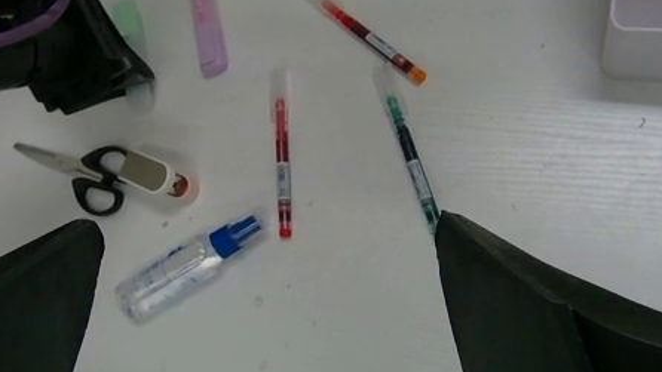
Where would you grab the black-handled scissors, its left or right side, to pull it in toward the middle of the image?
right

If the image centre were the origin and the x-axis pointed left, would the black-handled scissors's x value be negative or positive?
positive

